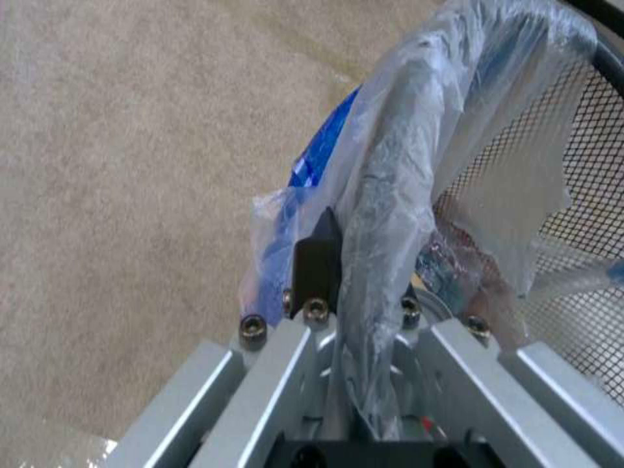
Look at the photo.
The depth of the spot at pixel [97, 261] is 16.4 in.
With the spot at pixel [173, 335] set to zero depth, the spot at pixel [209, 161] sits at 4.0 in.
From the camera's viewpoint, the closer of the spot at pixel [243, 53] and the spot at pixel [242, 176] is the spot at pixel [242, 176].
